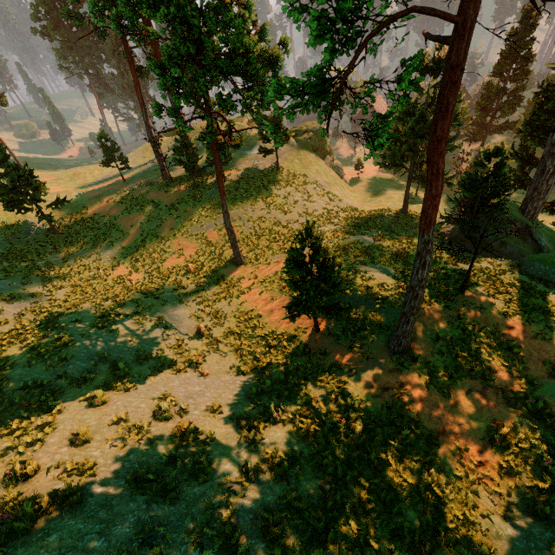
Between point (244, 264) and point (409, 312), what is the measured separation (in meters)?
15.9

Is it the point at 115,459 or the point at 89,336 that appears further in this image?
the point at 89,336

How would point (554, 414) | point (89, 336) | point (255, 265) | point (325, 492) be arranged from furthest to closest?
1. point (255, 265)
2. point (89, 336)
3. point (554, 414)
4. point (325, 492)

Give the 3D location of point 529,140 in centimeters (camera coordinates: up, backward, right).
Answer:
(1228, -2495, 2265)

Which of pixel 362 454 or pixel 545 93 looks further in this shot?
pixel 545 93

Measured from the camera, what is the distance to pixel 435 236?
87.4ft

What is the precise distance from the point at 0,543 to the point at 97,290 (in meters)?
17.0

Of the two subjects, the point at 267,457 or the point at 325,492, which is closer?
the point at 325,492

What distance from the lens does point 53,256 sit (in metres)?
25.8

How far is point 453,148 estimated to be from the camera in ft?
91.7

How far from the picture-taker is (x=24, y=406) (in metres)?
10.1

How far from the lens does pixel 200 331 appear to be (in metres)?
16.8

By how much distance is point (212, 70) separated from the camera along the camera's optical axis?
13734 millimetres

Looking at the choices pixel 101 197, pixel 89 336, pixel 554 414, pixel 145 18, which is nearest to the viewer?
pixel 554 414

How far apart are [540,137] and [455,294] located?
2353cm

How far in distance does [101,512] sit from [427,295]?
48.7 feet

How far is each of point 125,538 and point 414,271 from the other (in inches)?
401

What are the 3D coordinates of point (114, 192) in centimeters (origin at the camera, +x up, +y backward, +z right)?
(1048, -3403, -2005)

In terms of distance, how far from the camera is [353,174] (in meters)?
56.4

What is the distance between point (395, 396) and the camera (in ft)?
34.2

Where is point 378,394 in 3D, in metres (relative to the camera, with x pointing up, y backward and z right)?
(-4.44, -10.56, 3.85)

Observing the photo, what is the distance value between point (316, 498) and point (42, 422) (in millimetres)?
8862

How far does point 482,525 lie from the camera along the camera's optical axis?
24.1 ft
